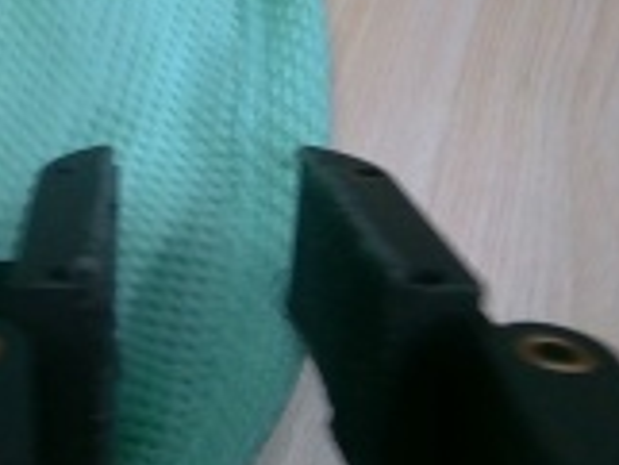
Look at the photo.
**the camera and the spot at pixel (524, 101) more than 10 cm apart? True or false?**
True.

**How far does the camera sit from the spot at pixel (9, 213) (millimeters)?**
95 mm.

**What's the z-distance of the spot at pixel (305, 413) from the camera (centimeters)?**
10.3 cm.

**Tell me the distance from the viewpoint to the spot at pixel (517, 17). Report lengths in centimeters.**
15.5 cm.

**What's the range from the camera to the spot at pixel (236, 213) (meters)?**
0.103 m.

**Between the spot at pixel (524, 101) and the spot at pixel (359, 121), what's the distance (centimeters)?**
3.1 cm.

